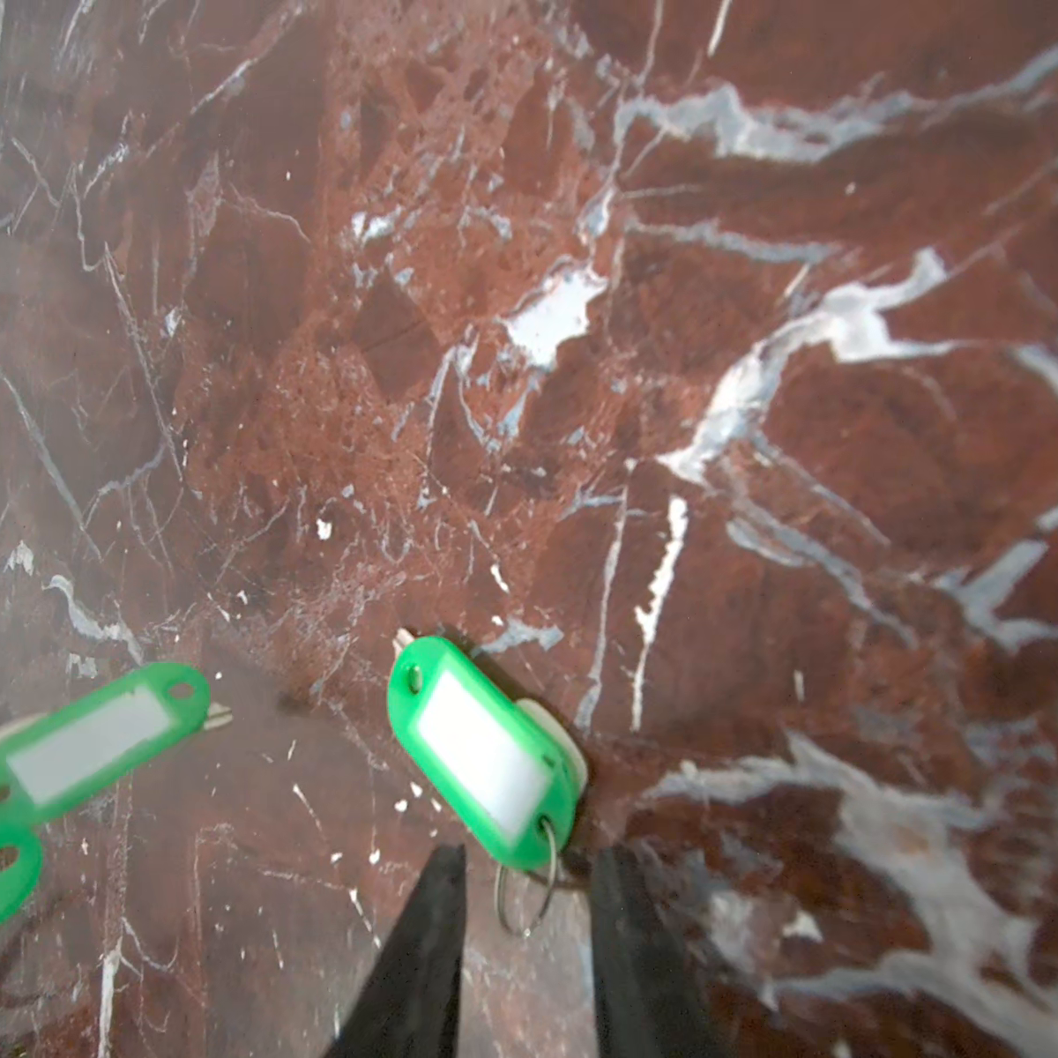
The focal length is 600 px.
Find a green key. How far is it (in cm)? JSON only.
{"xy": [483, 746], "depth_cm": 10.9}
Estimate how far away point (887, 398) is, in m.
0.078
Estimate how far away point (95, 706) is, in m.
0.131
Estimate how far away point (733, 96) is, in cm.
9.4
